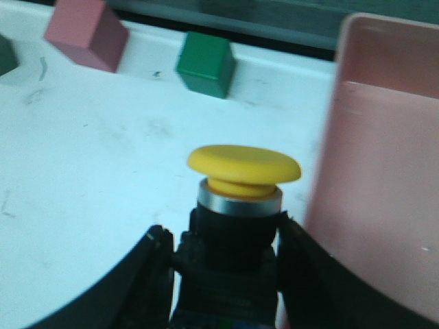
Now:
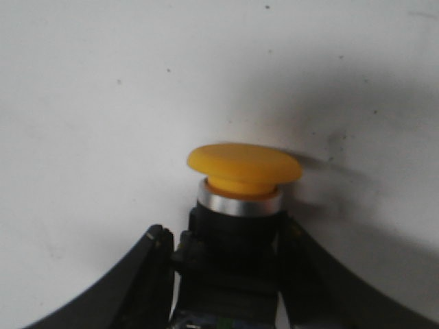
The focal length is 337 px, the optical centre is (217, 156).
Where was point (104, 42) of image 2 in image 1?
[82, 180]
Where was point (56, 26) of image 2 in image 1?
[66, 174]
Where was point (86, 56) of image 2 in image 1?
[75, 184]
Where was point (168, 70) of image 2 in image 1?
[101, 189]
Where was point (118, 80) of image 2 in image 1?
[84, 192]
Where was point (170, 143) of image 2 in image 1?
[99, 214]
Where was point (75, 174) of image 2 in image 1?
[62, 226]
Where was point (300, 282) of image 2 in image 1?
on the gripper
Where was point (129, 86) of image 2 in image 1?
[87, 194]
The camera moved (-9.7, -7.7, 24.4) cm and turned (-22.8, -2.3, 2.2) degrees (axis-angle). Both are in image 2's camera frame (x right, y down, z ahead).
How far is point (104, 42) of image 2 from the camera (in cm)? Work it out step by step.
Match in image 1: (82, 180)
Lens distortion: small
Without the rotation = (82, 180) rotated by (22.8, 2.3, -2.2) degrees = (90, 48)
Disparity in x = 90 - 104 = -14 px
Pixels from centre = 90 - 217 = -127 px
Depth = (focal length * move right - pixels from centre * move ahead) / disparity = (337 * (-9.7) - (-127) * 24.4) / (-14) = (-3268.9 - (-3098.8)) / (-14) = -170.1 / (-14) = 12.2 cm
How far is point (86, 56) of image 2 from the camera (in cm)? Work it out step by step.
Match in image 1: (75, 184)
Lens distortion: small
Without the rotation = (75, 184) rotated by (22.8, 2.3, -2.2) degrees = (83, 52)
Disparity in y = 52 - 56 = -4 px, too small to triangulate
Estimated depth: about 13.1 cm
